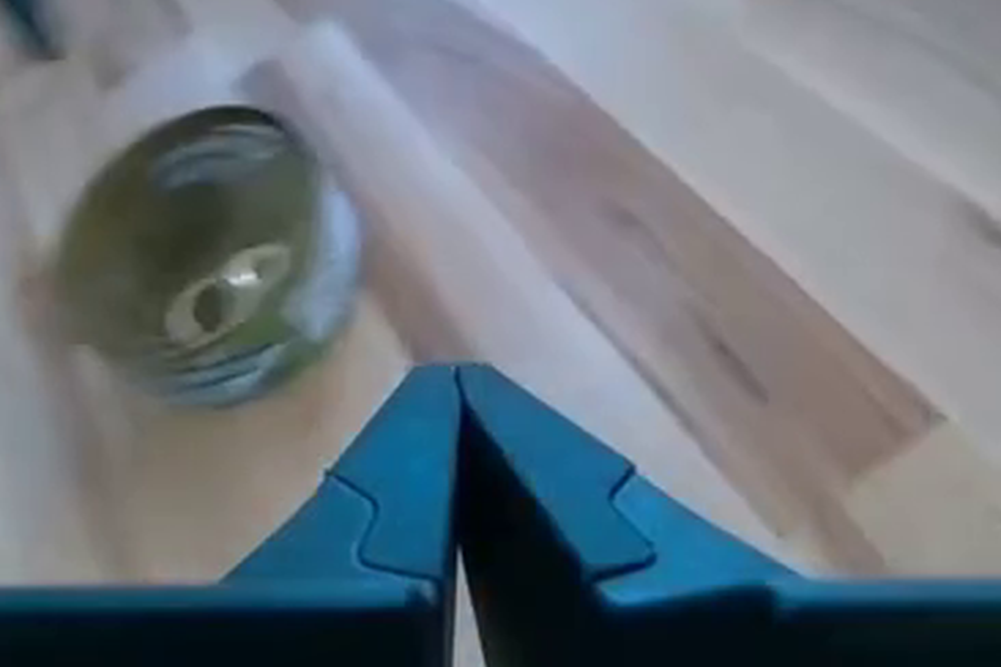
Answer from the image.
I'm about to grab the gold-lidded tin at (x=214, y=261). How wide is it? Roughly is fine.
0.08 m, roughly.

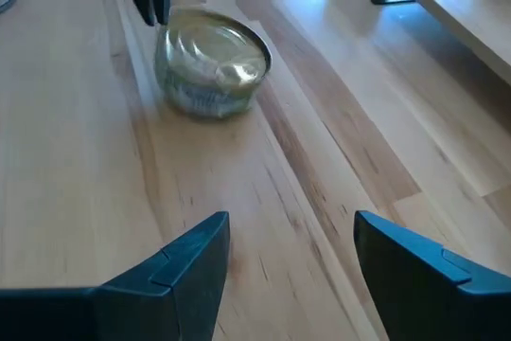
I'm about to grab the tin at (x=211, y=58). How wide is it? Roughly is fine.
0.08 m, roughly.

